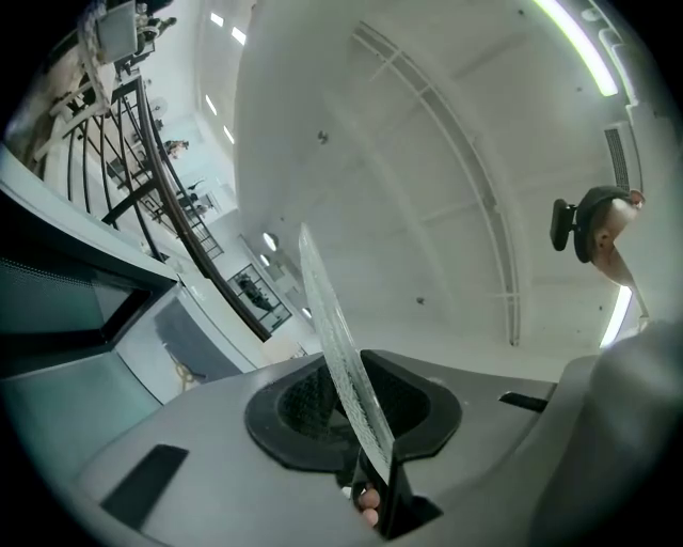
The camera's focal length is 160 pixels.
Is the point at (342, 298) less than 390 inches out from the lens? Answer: Yes
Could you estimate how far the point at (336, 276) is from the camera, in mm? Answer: 4467
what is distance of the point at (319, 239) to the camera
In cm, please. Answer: 400.2
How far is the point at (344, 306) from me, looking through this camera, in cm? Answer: 492.2
